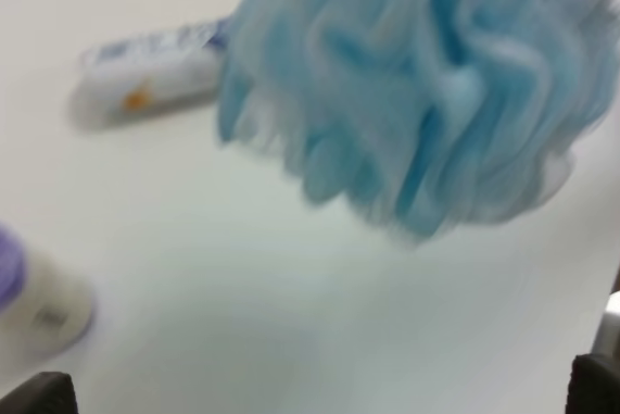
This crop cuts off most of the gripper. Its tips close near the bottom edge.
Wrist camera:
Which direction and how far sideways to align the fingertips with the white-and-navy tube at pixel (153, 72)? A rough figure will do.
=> 11 centimeters left
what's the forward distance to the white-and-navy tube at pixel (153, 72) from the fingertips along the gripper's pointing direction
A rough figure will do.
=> About 40 centimeters
